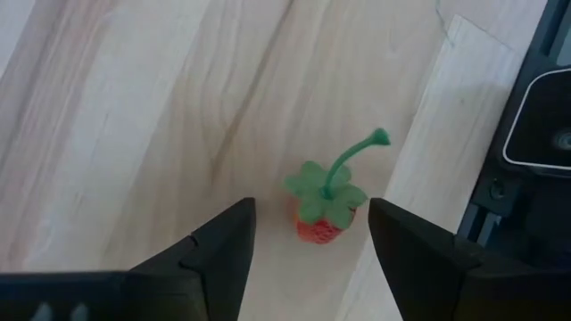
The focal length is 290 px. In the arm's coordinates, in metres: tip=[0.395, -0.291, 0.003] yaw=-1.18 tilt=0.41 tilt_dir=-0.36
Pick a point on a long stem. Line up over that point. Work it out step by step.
Long stem: pixel (349, 152)
Where the gripper would land: (314, 213)
Gap right in the image: about 0.016 m
Gap up in the image: about 0.023 m
Image right, in the arm's axes = (cos(yaw), sin(yaw)) = (cos(-1.18), sin(-1.18)) = (0.381, -0.925)
Image up, in the arm's axes = (-sin(yaw), cos(yaw)) = (0.925, 0.381)
Move = gap right * image right + gap up * image up = 0.016 * (0.381, -0.925) + 0.023 * (0.925, 0.381) = (0.027, -0.006) m
New position = tip + move = (0.395, -0.291) + (0.027, -0.006) = (0.422, -0.297) m
Distance to move = sqrt(0.027^2 + (-0.006)^2) = 0.028 m
Lined up to begin with (within 0.02 m)? 0.028 >= 0.02, so no
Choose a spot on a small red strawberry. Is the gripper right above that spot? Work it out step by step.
Small red strawberry: pixel (320, 228)
Where the gripper would land: (314, 213)
Gap right in the image: about -0.002 m
Gap up in the image: about -0.004 m
Image right, in the arm's axes = (cos(yaw), sin(yaw)) = (cos(-1.18), sin(-1.18)) = (0.381, -0.925)
Image up, in the arm's axes = (-sin(yaw), cos(yaw)) = (0.925, 0.381)
Move = gap right * image right + gap up * image up = -0.002 * (0.381, -0.925) + (-0.004) * (0.925, 0.381) = (-0.004, 0.000) m
New position = tip + move = (0.395, -0.291) + (-0.004, 0.000) = (0.391, -0.291) m
Distance to move = sqrt((-0.004)^2 + 0.000^2) = 0.004 m
Lined up (within 0.02 m)? 0.004 < 0.02, so yes
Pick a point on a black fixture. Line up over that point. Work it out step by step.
Black fixture: pixel (535, 117)
Where the gripper would land: (314, 213)
Gap right in the image: about 0.092 m
Gap up in the image: about 0.038 m
Image right, in the arm's axes = (cos(yaw), sin(yaw)) = (cos(-1.18), sin(-1.18)) = (0.381, -0.925)
Image up, in the arm's axes = (-sin(yaw), cos(yaw)) = (0.925, 0.381)
Move = gap right * image right + gap up * image up = 0.092 * (0.381, -0.925) + 0.038 * (0.925, 0.381) = (0.070, -0.071) m
New position = tip + move = (0.395, -0.291) + (0.070, -0.071) = (0.465, -0.362) m
Distance to move = sqrt(0.070^2 + (-0.071)^2) = 0.100 m
Lined up to begin with (within 0.02 m)? 0.100 >= 0.02, so no
